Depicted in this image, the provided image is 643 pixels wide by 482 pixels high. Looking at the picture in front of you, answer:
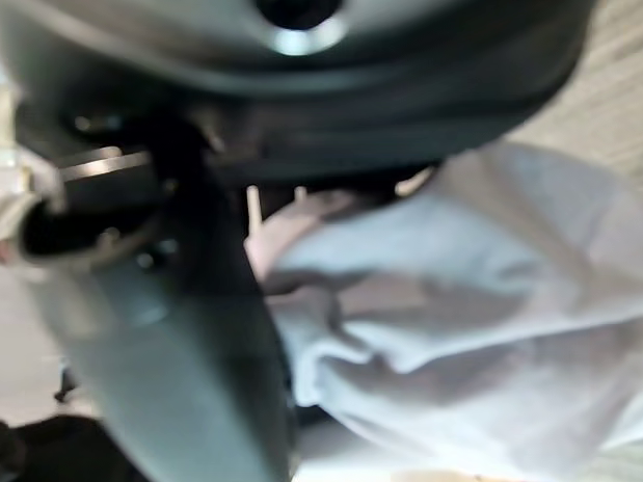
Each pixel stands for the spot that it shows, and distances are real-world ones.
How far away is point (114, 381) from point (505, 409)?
10.4 cm

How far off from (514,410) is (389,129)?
3.54 inches

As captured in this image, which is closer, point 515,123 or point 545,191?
point 515,123

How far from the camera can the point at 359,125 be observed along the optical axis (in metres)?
0.063

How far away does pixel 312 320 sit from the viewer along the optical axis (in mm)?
86

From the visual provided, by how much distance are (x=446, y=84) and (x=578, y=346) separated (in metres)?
0.089

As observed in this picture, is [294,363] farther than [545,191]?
No

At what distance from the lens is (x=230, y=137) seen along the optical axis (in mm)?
64

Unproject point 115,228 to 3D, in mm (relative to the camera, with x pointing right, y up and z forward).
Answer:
(-40, 2, 61)

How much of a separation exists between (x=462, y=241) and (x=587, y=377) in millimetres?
58

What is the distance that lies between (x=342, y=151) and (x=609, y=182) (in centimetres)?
12.6

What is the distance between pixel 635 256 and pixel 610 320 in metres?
0.025

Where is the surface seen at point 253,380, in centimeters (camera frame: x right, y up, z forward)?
(-1.6, -3.4, 7.4)

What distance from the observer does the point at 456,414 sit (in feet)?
0.300

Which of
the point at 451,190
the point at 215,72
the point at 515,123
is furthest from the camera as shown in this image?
the point at 451,190

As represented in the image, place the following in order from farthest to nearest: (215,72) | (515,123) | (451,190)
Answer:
(451,190), (515,123), (215,72)

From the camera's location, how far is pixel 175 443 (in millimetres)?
75

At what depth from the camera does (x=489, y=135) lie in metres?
0.075

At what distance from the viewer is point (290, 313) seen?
86mm

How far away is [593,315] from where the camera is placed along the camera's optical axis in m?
0.093

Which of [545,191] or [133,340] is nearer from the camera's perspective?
[133,340]

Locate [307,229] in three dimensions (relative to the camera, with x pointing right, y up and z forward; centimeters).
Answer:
(-0.4, 0.4, 9.5)

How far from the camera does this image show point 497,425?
0.094 metres
